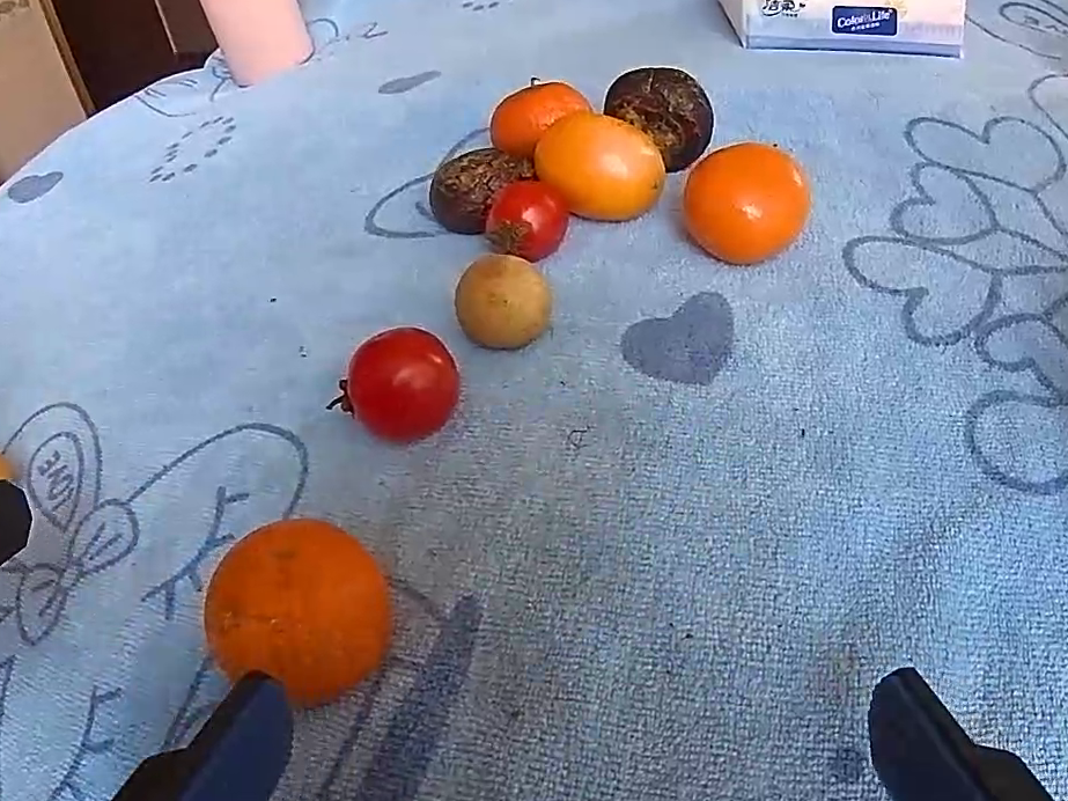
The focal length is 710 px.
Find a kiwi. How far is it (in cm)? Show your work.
Position in the image: (503, 301)
Edges: (454, 302), (551, 302)
Size in pixels = 551 - 454 = 97 px
Actual size ≈ 2.7 cm
Depth = focal length * actual size / size in pixels = 710 * 2.7 / 97 = 19.8 cm
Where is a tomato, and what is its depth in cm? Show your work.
Position in the image: (403, 382)
Edges: (362, 342), (444, 425)
Size in pixels = sqrt((444 - 362)^2 + (425 - 342)^2) = 117 px
Actual size ≈ 3.0 cm
Depth = focal length * actual size / size in pixels = 710 * 3.0 / 117 = 18.2 cm
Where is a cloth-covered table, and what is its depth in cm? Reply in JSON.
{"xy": [814, 530], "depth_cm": 14.9}
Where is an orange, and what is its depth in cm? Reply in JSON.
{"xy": [296, 608], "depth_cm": 12.4}
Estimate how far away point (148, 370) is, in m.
0.220
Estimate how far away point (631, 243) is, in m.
0.221
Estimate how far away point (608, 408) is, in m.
0.180
